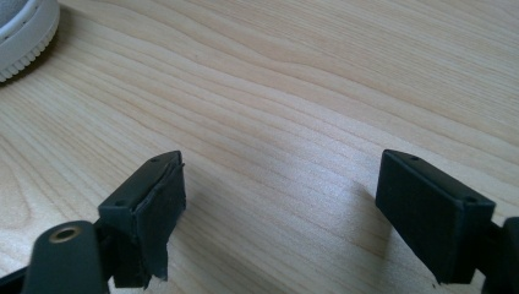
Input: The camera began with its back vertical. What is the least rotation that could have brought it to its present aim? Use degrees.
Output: 60
